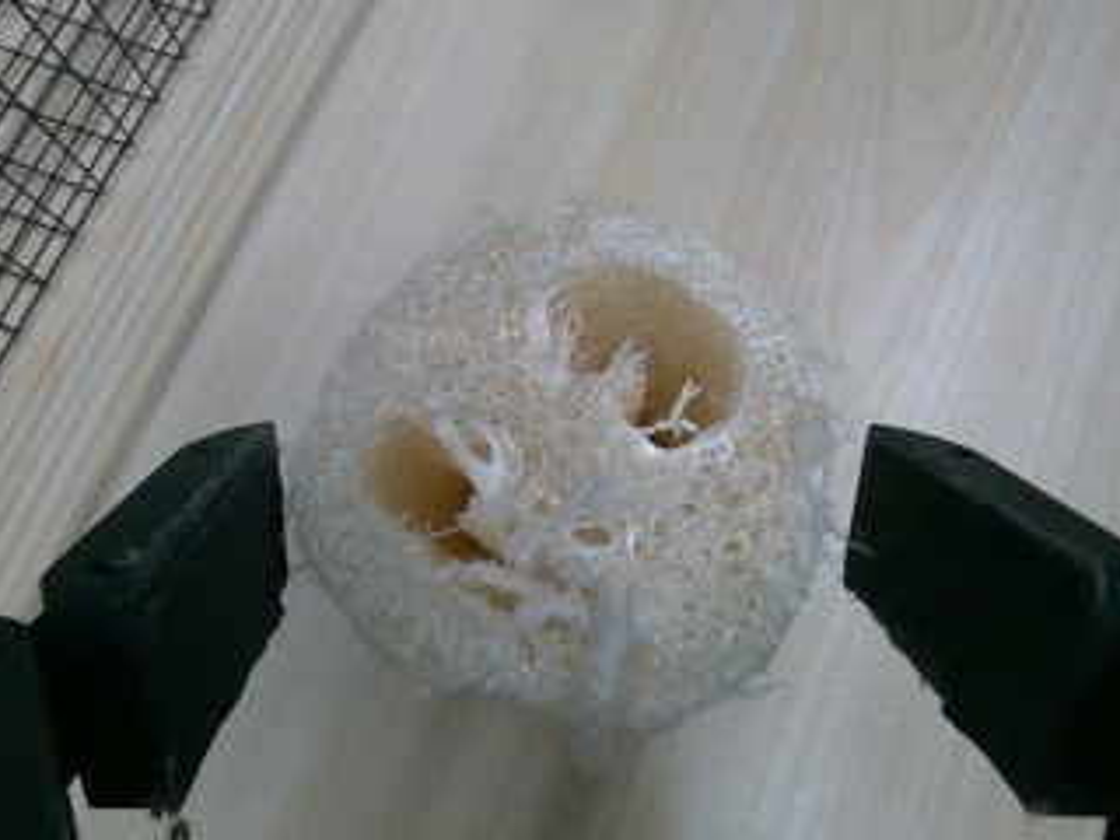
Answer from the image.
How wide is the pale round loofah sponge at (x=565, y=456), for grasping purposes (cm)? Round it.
The pale round loofah sponge at (x=565, y=456): about 6 cm.
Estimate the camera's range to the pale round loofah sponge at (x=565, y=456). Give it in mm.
About 83 mm.
